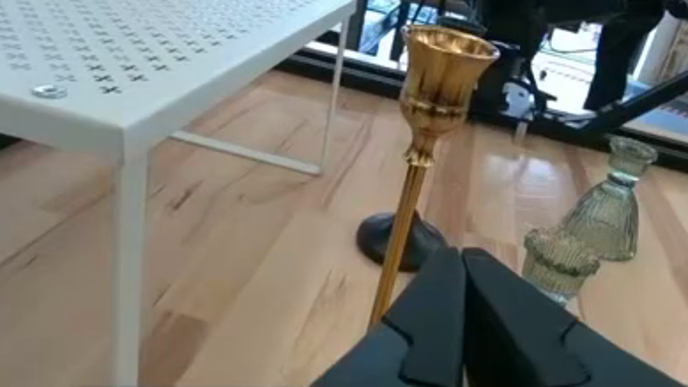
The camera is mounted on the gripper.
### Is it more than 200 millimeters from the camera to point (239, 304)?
yes

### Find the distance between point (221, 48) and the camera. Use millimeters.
293 millimeters

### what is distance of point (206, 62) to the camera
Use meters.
0.269 meters

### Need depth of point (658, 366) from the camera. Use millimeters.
381 millimeters

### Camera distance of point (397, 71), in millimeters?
796 millimeters

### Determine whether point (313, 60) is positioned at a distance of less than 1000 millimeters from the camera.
yes

